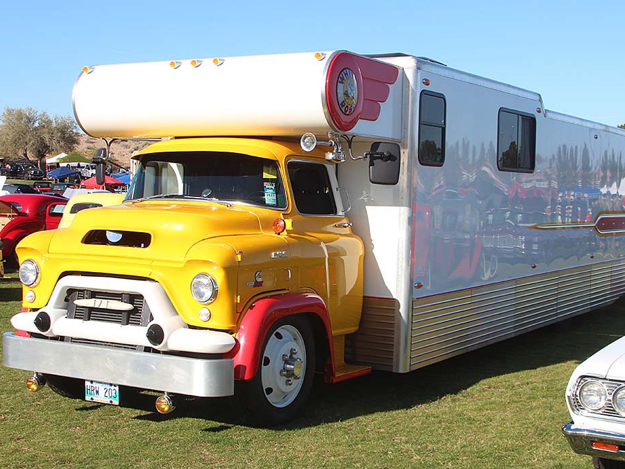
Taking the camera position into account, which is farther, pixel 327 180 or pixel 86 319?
pixel 327 180

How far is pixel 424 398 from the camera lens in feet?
26.6

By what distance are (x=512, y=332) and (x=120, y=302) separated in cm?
533

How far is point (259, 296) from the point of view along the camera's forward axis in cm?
650

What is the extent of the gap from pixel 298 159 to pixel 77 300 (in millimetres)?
2306

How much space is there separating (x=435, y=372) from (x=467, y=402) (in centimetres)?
143

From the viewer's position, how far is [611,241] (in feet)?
44.1

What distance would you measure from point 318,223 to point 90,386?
7.99 feet

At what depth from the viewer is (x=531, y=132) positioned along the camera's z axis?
10.4m

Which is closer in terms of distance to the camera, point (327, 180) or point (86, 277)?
point (86, 277)

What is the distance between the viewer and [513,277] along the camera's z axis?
32.9 ft

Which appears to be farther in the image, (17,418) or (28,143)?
(28,143)

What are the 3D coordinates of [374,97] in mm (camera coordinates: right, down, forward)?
(560, -1236, 7493)

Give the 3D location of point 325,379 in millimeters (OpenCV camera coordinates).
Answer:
(119, 1311, 7458)

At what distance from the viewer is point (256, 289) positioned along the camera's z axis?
646 cm

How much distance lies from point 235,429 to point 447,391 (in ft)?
8.61

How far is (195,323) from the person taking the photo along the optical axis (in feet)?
20.5

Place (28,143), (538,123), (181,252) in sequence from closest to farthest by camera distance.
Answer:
(181,252) → (538,123) → (28,143)

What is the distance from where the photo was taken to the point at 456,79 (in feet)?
28.6

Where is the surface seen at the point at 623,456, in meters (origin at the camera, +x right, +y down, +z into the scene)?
(1.92, 1.37, 5.06)

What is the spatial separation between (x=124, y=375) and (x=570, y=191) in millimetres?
7636

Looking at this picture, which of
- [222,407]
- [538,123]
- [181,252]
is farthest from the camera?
[538,123]

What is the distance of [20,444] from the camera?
6351mm
